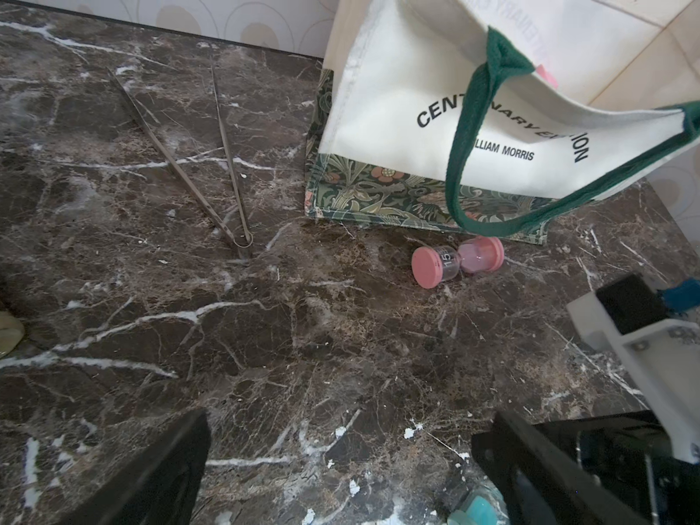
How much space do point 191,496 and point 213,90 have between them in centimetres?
41.0

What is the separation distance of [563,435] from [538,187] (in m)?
0.240

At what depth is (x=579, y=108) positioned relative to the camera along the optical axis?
18.7 cm

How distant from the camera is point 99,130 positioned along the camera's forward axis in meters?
0.306

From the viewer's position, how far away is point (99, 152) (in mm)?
296

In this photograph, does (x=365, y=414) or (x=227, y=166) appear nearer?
(x=365, y=414)

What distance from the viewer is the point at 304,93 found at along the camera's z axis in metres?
0.413

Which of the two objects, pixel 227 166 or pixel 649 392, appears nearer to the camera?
pixel 649 392

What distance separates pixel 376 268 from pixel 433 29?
20.6 centimetres

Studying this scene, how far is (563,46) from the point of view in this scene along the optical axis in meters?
0.316

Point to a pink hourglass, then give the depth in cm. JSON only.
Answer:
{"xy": [456, 261], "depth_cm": 31.8}

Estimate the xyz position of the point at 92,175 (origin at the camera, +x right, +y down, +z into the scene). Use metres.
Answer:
(-0.250, -0.079, 0.284)

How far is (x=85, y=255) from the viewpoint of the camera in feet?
0.835

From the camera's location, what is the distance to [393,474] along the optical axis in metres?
0.250

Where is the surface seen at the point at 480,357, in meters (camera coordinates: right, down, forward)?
(0.140, 0.095, 0.318)

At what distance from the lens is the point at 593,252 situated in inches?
17.33

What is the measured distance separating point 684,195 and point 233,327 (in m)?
0.834

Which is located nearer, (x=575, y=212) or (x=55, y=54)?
(x=55, y=54)
